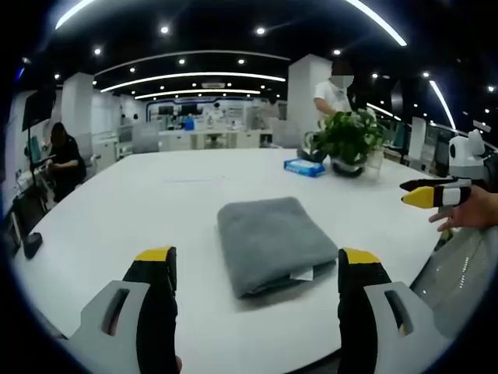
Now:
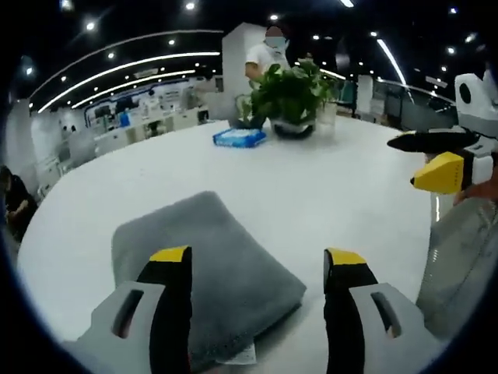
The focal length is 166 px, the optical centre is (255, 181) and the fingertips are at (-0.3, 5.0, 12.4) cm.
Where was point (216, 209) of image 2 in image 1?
[298, 207]
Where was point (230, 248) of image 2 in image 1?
[304, 227]
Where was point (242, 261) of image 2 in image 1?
[310, 233]
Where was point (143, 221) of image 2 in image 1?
[250, 204]
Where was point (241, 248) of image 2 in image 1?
[310, 227]
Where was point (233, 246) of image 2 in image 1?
[306, 226]
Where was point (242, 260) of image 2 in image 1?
[310, 233]
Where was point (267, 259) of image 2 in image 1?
[323, 234]
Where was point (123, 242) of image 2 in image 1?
[234, 213]
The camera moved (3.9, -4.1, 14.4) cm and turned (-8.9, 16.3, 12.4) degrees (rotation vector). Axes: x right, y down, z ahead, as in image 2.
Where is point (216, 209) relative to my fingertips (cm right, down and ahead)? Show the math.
In image 1: (298, 207)
Lens distortion: small
Without the rotation = (298, 207) rotated by (8.9, -16.3, -12.4) degrees = (252, 176)
Parallax in x = 252 − 216 = 36 px
Pixels from centre = 252 − 255 = -3 px
Depth = (focal length × move right − pixels from centre × move ahead) ÷ parallax = (166 × 3.9 − (-3) × 14.4) ÷ 36 = (647.4 − (-43.2)) ÷ 36 = 690.6 ÷ 36 = 19.2 cm
Right of the camera = (x − centre x) × depth ÷ focal length = (216 − 255) × 19.2 ÷ 166 = -4.5 cm
Down from the camera = (y − centre y) × depth ÷ focal length = (209 − 181) × 19.2 ÷ 166 = 3.2 cm
From the fingertips = (right, down, depth) − fingertips = (-4.5, 3.2, 19.2) − (-0.3, 5.0, 12.4) = (-4.2, -1.8, 6.8) cm
Between the fingers? no
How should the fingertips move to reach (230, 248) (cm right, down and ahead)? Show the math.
In image 1: (304, 227)
Lens distortion: small
Without the rotation = (304, 227) rotated by (8.9, -16.3, -12.4) degrees = (260, 193)
Parallax in y = 193 − 248 = -55 px
Pixels from centre = 193 − 181 = 12 px
Depth = (focal length × move down − pixels from centre × move ahead) ÷ parallax = (166 × (-4.1) − 12 × 14.4) ÷ (-55) = (-680.6 − 172.8) ÷ (-55) = -853.4 ÷ (-55) = 15.5 cm
Right of the camera ≈ -2.5 cm
Down from the camera ≈ 6.7 cm
From the fingertips = (right, down, depth) − fingertips = (-2.5, 6.7, 15.5) − (-0.3, 5.0, 12.4) = (-2.2, 1.7, 3.1) cm
Between the fingers? no
